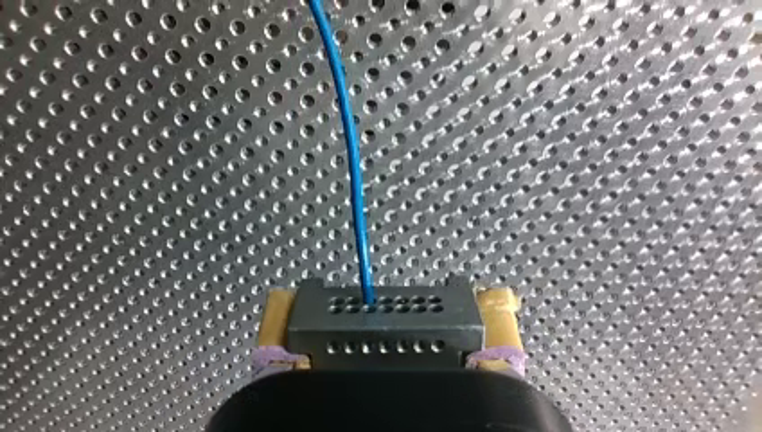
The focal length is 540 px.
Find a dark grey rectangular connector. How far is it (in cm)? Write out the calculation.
Pixel: (414, 332)
Edges: (290, 323), (480, 323)
Size in the image = 480 - 290 = 190 px
Actual size ≈ 4.0 cm
Distance from the camera = focal length · actual size / size in the image = 540 · 4.0 / 190 = 11.4 cm
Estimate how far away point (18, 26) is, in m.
0.318
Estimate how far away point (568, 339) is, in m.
0.453
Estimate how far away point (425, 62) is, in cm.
32.7
